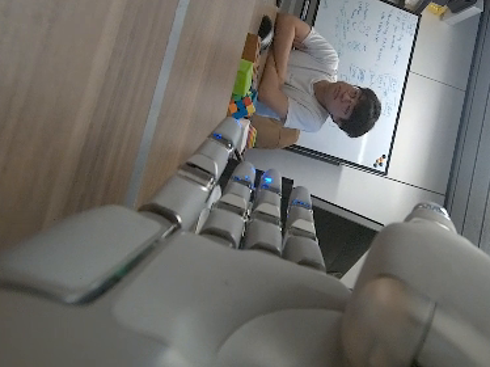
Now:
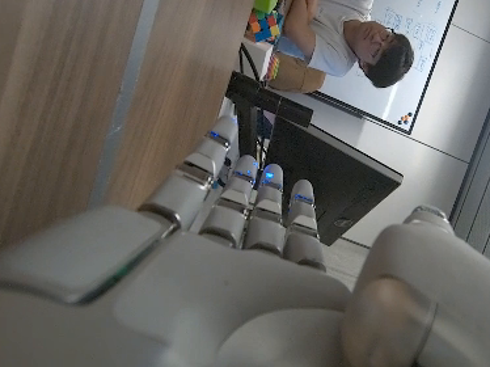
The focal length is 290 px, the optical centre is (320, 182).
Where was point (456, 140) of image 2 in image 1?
[430, 175]
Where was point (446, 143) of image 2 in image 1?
[421, 179]
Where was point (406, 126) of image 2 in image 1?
[382, 167]
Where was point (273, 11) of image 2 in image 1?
[247, 92]
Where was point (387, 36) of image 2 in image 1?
[355, 93]
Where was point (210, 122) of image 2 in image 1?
hidden
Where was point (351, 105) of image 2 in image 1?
[328, 154]
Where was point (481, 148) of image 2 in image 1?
[454, 180]
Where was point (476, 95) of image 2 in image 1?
[441, 131]
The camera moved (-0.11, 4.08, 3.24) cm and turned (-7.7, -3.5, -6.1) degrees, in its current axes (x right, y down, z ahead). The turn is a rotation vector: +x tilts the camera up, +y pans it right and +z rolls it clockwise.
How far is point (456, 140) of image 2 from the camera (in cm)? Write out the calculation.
In image 1: (430, 175)
Lens distortion: small
With the camera's turn undone = (430, 175) rotated by (7.7, 3.5, 6.1) degrees = (454, 148)
Shift in y = 148 − 140 = 8 px, too small to triangulate
Depth by eye ≈ 232.5 cm
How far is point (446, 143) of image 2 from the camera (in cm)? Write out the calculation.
In image 1: (421, 179)
Lens distortion: small
With the camera's turn undone = (421, 179) rotated by (7.7, 3.5, 6.1) degrees = (444, 151)
Shift in y = 151 − 143 = 8 px, too small to triangulate
Depth by eye ≈ 231.8 cm
